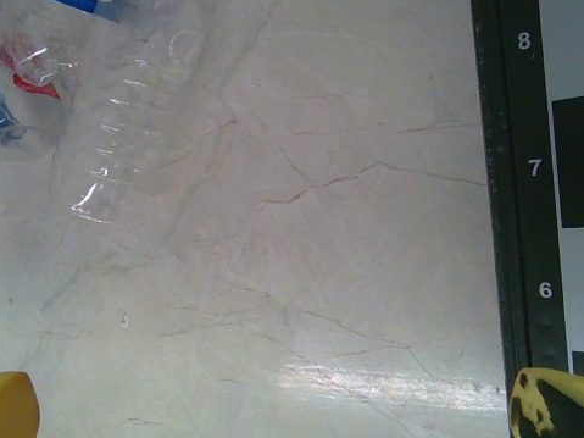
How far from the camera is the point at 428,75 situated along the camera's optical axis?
206 millimetres

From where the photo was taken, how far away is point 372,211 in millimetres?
226

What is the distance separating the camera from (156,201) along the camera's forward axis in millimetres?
290

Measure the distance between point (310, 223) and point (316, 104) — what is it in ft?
0.192

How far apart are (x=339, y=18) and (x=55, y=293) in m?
0.282

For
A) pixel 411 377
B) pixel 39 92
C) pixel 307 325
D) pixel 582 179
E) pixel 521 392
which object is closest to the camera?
pixel 521 392

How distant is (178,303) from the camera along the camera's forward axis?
29.2 cm

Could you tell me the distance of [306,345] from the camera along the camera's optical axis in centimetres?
25.2

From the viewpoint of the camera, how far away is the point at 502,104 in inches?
6.12

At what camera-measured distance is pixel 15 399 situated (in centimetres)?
8.4

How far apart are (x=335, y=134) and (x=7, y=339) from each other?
1.120ft

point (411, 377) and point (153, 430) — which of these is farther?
point (153, 430)

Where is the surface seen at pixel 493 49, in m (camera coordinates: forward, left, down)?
(0.154, -0.064, -0.054)

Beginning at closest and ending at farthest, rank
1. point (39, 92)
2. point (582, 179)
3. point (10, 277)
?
point (582, 179) < point (39, 92) < point (10, 277)

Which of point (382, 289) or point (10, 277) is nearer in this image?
point (382, 289)

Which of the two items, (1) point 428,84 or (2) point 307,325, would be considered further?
(2) point 307,325

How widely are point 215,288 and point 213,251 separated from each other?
0.022 meters

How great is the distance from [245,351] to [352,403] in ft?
0.217

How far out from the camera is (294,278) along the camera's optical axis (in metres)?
0.251

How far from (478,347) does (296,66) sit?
0.502 feet

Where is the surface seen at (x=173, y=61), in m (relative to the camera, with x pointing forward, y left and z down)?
(0.264, 0.066, -0.088)

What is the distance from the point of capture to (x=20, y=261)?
1.212ft

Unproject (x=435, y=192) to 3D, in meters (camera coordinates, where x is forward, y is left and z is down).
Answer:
(0.211, -0.062, -0.012)
